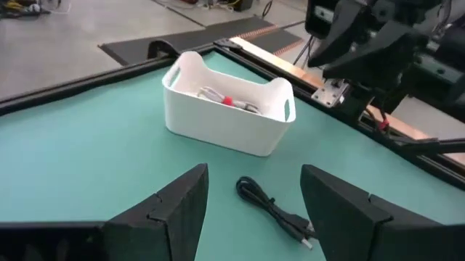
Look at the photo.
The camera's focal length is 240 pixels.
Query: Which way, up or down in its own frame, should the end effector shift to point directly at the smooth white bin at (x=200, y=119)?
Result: Down.
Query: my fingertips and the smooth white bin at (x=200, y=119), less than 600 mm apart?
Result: Yes.
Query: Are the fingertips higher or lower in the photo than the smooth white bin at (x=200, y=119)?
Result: Lower.
